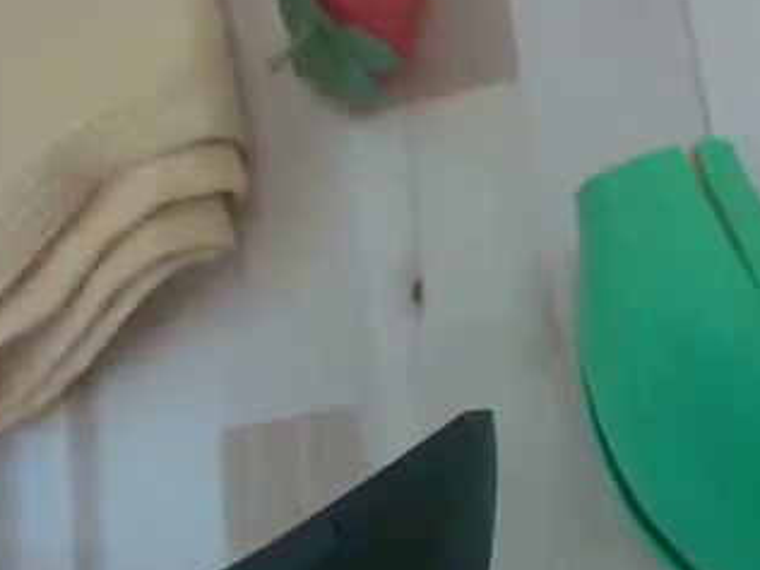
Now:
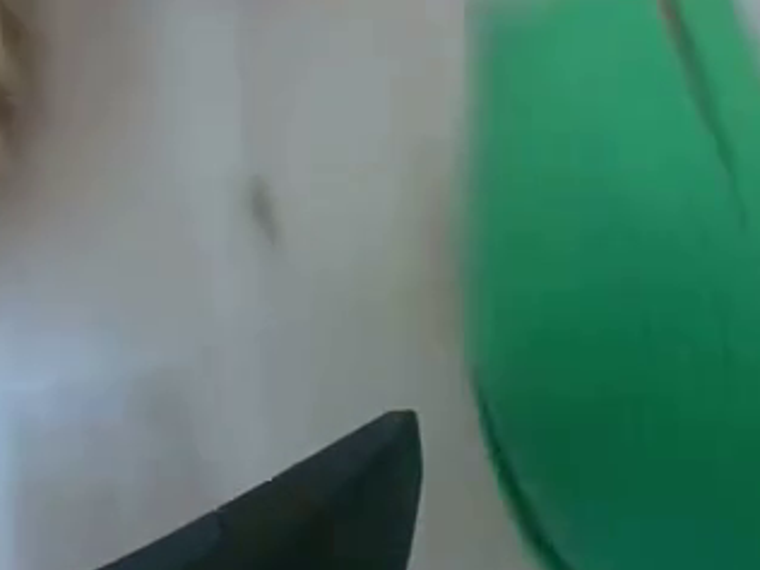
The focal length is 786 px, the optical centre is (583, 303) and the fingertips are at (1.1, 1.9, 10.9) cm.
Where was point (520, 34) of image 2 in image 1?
[608, 205]
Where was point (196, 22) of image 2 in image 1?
[376, 163]
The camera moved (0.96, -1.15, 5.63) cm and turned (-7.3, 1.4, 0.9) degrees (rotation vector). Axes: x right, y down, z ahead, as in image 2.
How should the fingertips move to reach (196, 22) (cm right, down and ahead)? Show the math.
In image 1: (376, 163)
Lens distortion: small
Without the rotation = (376, 163) rotated by (7.3, -1.4, -0.9) degrees = (345, 59)
Shift in x = 345 - 196 = 149 px
Pixels from centre = 345 - 583 = -238 px
Depth = (focal length × move right - pixels from centre × move ahead) / shift = (786 × 0.96 - (-238) × 5.63) / 149 = (754.56 - (-1339.94)) / 149 = 2094.5 / 149 = 14.1 cm
Right of the camera = (x - centre x) × depth / focal length = (196 - 583) × 14.1 / 786 = -6.9 cm
Down from the camera = (y - centre y) × depth / focal length = (22 - 303) × 14.1 / 786 = -5.0 cm
From the fingertips = (right, down, depth) - fingertips = (-6.9, -5.0, 14.1) - (1.1, 1.9, 10.9) = (-8.0, -6.9, 3.2) cm
Between the fingers? no
